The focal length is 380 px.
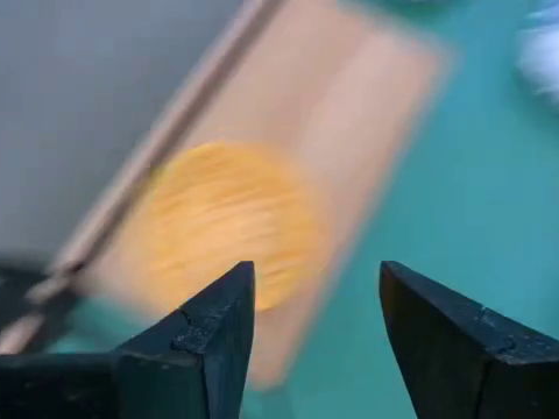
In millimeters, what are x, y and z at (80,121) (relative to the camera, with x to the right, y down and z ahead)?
(-244, -108, 465)

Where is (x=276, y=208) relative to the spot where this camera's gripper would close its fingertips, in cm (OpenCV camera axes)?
(-1.4, -2.1, 21.3)

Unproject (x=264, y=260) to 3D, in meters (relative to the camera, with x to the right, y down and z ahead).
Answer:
(-0.012, 0.042, 0.314)

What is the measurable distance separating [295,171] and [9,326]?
31.3 centimetres

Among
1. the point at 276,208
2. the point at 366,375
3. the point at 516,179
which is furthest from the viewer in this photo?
the point at 516,179

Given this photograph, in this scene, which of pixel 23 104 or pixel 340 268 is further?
pixel 23 104

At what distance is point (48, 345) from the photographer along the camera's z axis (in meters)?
0.36

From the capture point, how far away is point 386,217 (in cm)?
42.1

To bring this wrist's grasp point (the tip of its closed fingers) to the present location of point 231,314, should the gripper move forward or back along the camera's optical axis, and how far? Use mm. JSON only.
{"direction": "back", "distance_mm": 35}

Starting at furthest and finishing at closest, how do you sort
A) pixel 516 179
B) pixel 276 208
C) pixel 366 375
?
pixel 516 179
pixel 366 375
pixel 276 208

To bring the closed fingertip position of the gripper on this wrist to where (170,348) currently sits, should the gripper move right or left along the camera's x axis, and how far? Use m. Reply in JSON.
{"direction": "left", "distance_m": 0.029}

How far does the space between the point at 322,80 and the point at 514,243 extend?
0.28 meters

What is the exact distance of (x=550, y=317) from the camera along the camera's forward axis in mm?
398

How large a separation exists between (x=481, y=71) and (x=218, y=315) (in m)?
0.53

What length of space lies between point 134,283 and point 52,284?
0.300 ft

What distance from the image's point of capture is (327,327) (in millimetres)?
387

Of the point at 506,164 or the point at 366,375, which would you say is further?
the point at 506,164

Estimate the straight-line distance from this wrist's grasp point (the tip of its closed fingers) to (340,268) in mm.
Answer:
302

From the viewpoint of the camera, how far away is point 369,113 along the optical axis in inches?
15.97

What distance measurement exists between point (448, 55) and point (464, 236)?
0.24 metres

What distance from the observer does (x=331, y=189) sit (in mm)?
384

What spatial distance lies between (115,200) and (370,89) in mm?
298

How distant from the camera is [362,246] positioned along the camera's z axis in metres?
0.41

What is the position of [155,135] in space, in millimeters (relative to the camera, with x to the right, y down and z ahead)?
(-137, -82, 419)

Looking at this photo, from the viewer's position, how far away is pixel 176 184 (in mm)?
322

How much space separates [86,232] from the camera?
0.39m

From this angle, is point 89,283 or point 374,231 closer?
point 89,283
